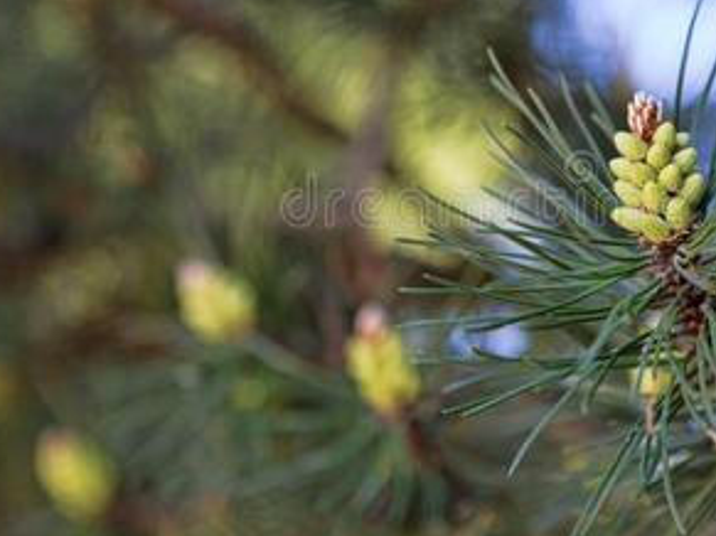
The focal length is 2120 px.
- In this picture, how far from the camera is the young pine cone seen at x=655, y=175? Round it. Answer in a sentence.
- The camera sees the young pine cone seen at x=655, y=175 at a depth of 42 cm.
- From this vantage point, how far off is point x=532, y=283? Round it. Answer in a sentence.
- The camera sees point x=532, y=283 at a depth of 43 cm.
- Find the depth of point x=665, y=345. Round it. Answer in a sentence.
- The range from the camera to point x=665, y=345 is 42 cm.
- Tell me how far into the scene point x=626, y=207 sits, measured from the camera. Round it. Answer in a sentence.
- The depth of point x=626, y=207 is 42 cm.
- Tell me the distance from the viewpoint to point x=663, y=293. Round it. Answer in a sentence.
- Seen from the camera, point x=663, y=293 lies at a depth of 43 cm.
